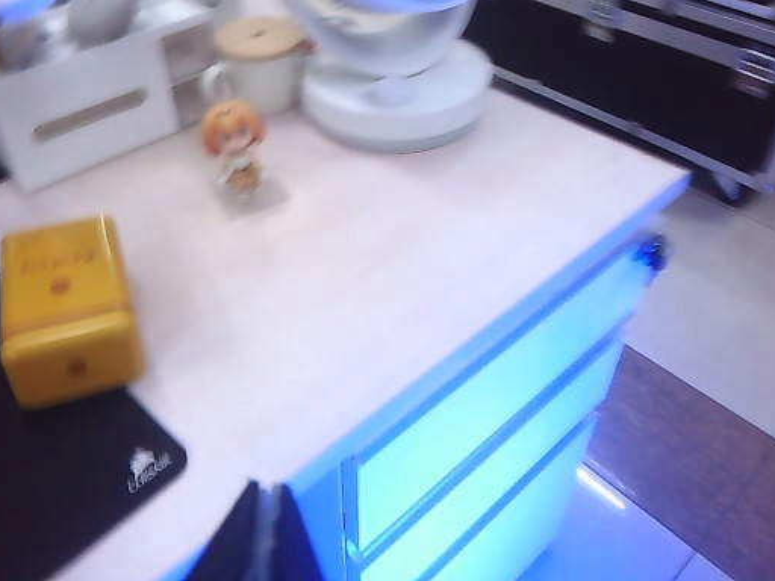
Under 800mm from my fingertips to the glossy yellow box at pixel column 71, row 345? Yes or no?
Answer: yes
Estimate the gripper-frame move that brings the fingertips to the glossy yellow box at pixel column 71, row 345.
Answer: 164mm left; 209mm down; 285mm forward
